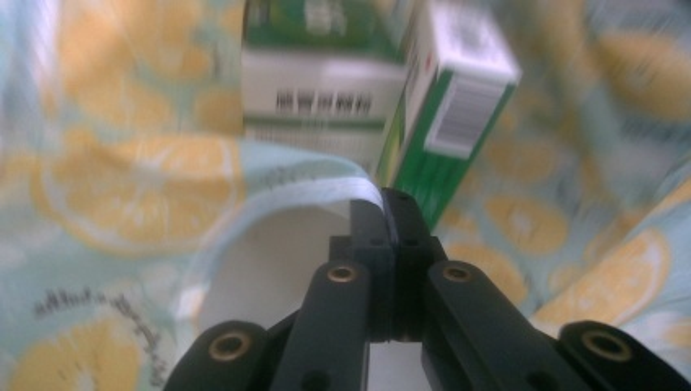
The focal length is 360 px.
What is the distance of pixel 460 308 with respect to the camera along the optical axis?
2.43 inches

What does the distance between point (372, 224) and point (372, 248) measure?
1.3cm

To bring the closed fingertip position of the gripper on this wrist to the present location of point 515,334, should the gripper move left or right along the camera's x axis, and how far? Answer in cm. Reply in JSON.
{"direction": "right", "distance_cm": 1.7}

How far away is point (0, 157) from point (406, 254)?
23.6 centimetres

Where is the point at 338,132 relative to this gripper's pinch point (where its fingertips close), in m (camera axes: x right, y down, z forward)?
(-0.014, -0.042, 0.080)

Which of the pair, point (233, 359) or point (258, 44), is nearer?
point (233, 359)

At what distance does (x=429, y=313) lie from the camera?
0.249 feet

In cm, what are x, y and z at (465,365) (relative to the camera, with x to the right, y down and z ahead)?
(1.9, 2.7, 5.5)

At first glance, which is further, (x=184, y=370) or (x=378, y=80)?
(x=378, y=80)

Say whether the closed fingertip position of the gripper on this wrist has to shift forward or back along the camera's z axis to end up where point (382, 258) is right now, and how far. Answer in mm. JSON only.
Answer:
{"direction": "back", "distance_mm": 32}

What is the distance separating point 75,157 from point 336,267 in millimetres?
201

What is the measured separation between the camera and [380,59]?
0.175 metres

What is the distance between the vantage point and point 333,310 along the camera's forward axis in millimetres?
63

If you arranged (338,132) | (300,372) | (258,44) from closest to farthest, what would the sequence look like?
(300,372) < (258,44) < (338,132)

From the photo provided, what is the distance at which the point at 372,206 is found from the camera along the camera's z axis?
0.367 feet

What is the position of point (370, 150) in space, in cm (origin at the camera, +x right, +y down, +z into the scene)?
(1.4, -2.6, 20.3)

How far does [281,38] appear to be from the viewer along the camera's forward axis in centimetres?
17.1

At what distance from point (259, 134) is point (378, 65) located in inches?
2.85

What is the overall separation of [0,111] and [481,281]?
0.276 meters

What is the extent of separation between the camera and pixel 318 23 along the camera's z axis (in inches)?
7.16

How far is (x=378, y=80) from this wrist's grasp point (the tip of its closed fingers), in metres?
0.086

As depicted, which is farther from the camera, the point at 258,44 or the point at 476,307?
the point at 258,44

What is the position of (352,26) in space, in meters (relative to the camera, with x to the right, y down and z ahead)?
(0.004, -0.089, 0.185)

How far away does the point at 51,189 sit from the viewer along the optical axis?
192 mm

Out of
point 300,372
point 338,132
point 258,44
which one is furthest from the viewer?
point 338,132

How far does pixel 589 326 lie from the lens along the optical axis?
0.061 meters
